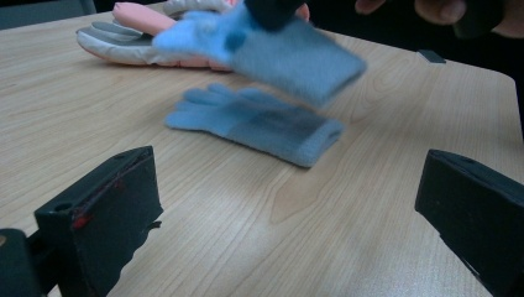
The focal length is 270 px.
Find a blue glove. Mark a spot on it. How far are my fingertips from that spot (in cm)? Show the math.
Where the fingertips would meet: pixel (284, 166), depth ≈ 11.4 cm
Blue glove: pixel (245, 115), depth ≈ 22.1 cm
Ahead = object depth − fingertip depth = 22.1 − 11.4 = 10.7 cm
Right of the fingertips ≈ -2.3 cm
Down from the fingertips ≈ -3.5 cm
Distance = √(ahead² + right² + down²) = √(10.7² + (-2.3)² + (-3.5)²) = 11.5 cm
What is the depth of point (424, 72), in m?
0.332
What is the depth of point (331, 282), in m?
0.127
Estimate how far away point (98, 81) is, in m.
0.270
